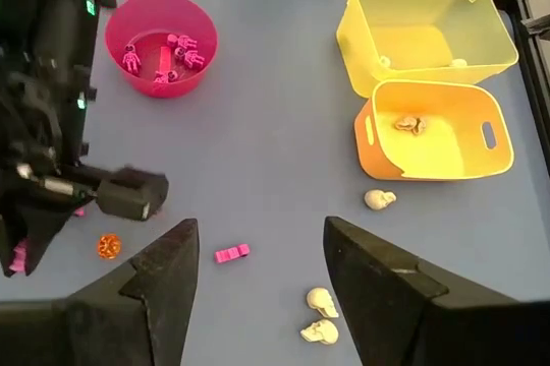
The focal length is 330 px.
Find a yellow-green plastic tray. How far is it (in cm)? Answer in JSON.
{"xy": [429, 41], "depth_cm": 46.0}
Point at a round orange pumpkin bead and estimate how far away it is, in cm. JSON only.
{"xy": [109, 245], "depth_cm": 30.6}
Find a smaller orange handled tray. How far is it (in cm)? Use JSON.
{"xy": [437, 129], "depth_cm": 41.1}
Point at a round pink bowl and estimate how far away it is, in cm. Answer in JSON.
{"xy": [160, 46], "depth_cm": 38.9}
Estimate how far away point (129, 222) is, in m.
0.33
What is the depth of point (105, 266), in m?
0.31
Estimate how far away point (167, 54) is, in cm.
38.5
